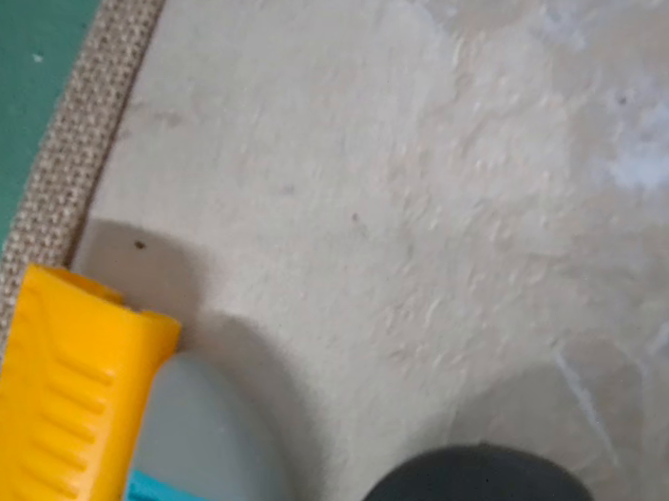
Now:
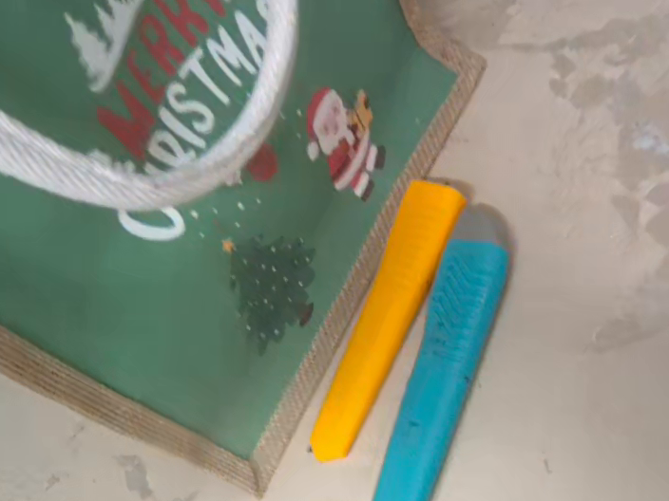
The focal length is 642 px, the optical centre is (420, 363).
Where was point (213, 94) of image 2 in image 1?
out of view
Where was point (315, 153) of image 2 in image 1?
out of view
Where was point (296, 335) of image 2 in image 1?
out of view
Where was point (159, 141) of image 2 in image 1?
out of view
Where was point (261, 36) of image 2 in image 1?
out of view
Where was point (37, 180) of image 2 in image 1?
out of view
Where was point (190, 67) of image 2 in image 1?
out of view
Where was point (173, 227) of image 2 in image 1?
out of view
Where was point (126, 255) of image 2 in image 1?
out of view
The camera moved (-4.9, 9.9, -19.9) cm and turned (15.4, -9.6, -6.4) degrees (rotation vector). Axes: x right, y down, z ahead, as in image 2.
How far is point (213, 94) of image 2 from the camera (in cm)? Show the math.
Same point in image 1: out of view, so can't triangulate
Depth ≈ 27.2 cm
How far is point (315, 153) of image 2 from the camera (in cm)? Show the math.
Same point in image 1: out of view, so can't triangulate
Depth ≈ 31.3 cm
